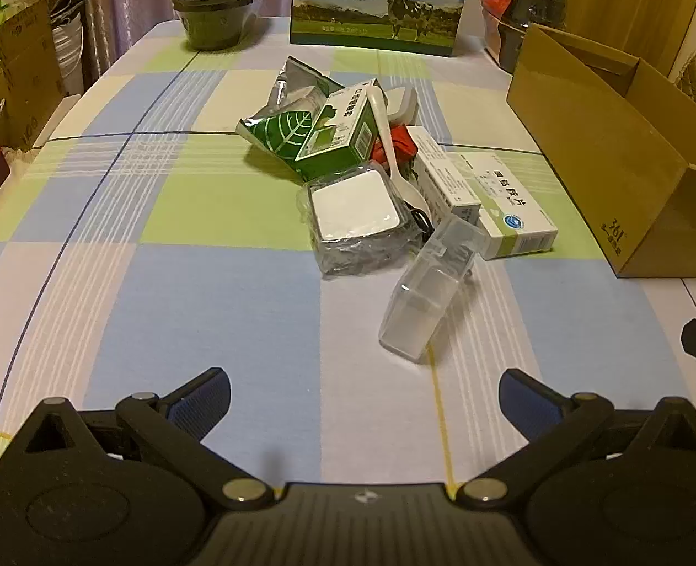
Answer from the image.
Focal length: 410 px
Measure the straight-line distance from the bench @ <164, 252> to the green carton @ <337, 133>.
Around 169 millimeters.
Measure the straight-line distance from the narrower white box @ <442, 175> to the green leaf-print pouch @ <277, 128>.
Around 150 millimeters.
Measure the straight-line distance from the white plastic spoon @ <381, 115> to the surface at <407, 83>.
Around 217 millimeters.
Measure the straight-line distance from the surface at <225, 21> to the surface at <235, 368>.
Around 522 millimeters.
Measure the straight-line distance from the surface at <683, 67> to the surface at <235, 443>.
Around 1125 millimeters.
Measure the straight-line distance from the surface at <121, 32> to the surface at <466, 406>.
Around 1733 millimeters.
